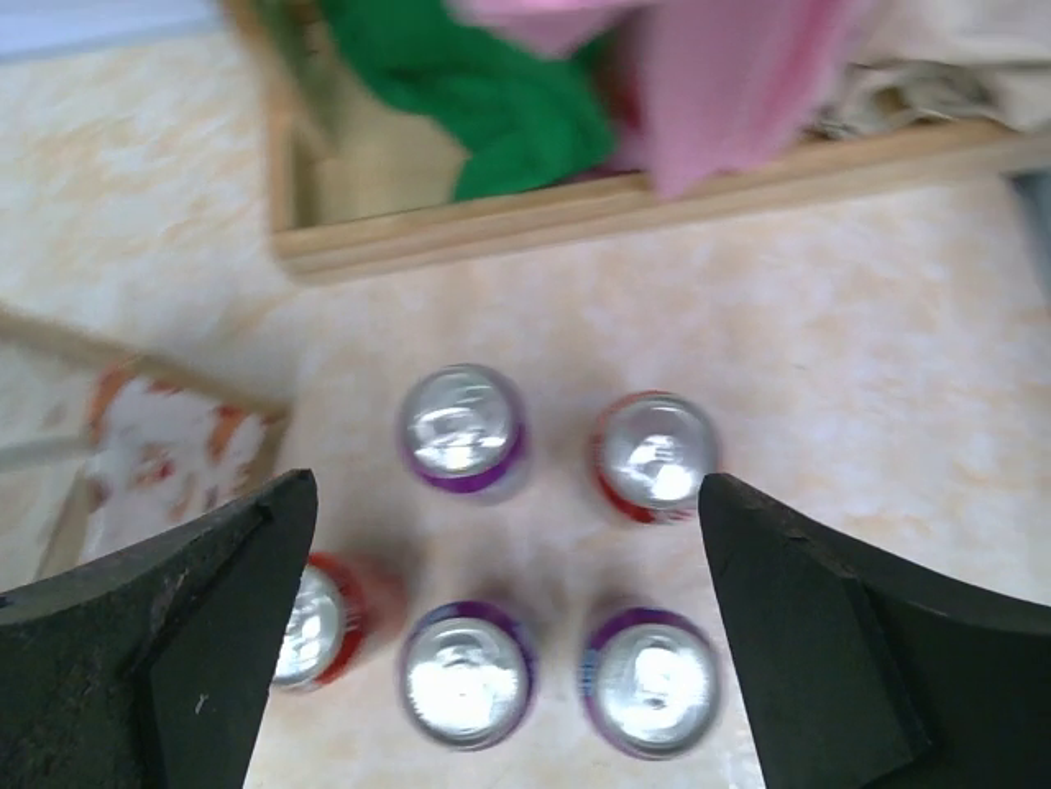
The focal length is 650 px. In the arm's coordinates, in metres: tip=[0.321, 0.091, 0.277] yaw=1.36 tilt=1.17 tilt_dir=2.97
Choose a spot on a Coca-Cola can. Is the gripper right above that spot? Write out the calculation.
Coca-Cola can: pixel (654, 447)
Spot straight below the gripper: (550, 557)
Gap right in the image: about 0.052 m
Gap up in the image: about 0.042 m
Image right, in the arm's axes = (cos(yaw), sin(yaw)) = (cos(1.36), sin(1.36)) = (0.209, 0.978)
Image up, in the arm's axes = (-sin(yaw), cos(yaw)) = (-0.978, 0.209)
Move = gap right * image right + gap up * image up = 0.052 * (0.209, 0.978) + 0.042 * (-0.978, 0.209) = (-0.030, 0.060) m
New position = tip + move = (0.321, 0.091) + (-0.030, 0.060) = (0.291, 0.151) m
Distance to move = sqrt((-0.030)^2 + 0.060^2) = 0.067 m
Lined up (within 0.02 m)? 0.067 >= 0.02, so no
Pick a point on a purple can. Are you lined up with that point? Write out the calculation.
Purple can: pixel (462, 423)
Spot straight below the gripper: (550, 557)
Gap right in the image: about -0.037 m
Gap up in the image: about 0.054 m
Image right, in the arm's axes = (cos(yaw), sin(yaw)) = (cos(1.36), sin(1.36)) = (0.209, 0.978)
Image up, in the arm's axes = (-sin(yaw), cos(yaw)) = (-0.978, 0.209)
Move = gap right * image right + gap up * image up = -0.037 * (0.209, 0.978) + 0.054 * (-0.978, 0.209) = (-0.061, -0.025) m
New position = tip + move = (0.321, 0.091) + (-0.061, -0.025) = (0.260, 0.066) m
Distance to move = sqrt((-0.061)^2 + (-0.025)^2) = 0.066 m
Lined up (within 0.02 m)? 0.066 >= 0.02, so no
